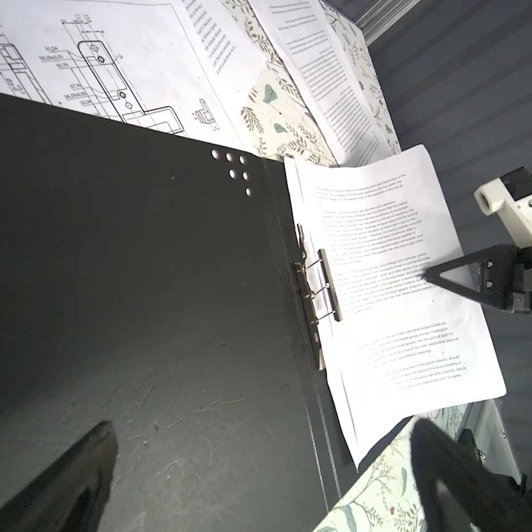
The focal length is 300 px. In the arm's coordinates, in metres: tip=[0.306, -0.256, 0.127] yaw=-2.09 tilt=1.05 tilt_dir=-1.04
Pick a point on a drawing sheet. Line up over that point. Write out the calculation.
Drawing sheet: pixel (110, 60)
Spot straight below the gripper: (136, 421)
Error right in the image ≈ -0.054 m
Error up in the image ≈ 0.222 m
Image right, in the arm's axes = (cos(yaw), sin(yaw)) = (cos(-2.09), sin(-2.09)) = (-0.496, -0.868)
Image up, in the arm's axes = (-sin(yaw), cos(yaw)) = (0.868, -0.496)
Move = error right × image right + error up × image up = -0.054 × (-0.496, -0.868) + 0.222 × (0.868, -0.496) = (0.219, -0.063) m
Target = tip + move = (0.306, -0.256) + (0.219, -0.063) = (0.525, -0.319) m
Length of the move = √(0.219² + (-0.063)²) = 0.228 m
Lined up before the move (within 0.02 m)? 0.228 ≥ 0.02, so no
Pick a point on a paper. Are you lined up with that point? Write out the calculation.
Paper: pixel (409, 348)
Spot straight below the gripper: (136, 421)
Error right in the image ≈ 0.300 m
Error up in the image ≈ 0.060 m
Image right, in the arm's axes = (cos(yaw), sin(yaw)) = (cos(-2.09), sin(-2.09)) = (-0.496, -0.868)
Image up, in the arm's axes = (-sin(yaw), cos(yaw)) = (0.868, -0.496)
Move = error right × image right + error up × image up = 0.300 × (-0.496, -0.868) + 0.060 × (0.868, -0.496) = (-0.097, -0.290) m
Target = tip + move = (0.306, -0.256) + (-0.097, -0.290) = (0.209, -0.546) m
Length of the move = √((-0.097)² + (-0.290)²) = 0.306 m
Lined up (within 0.02 m)? 0.306 ≥ 0.02, so no
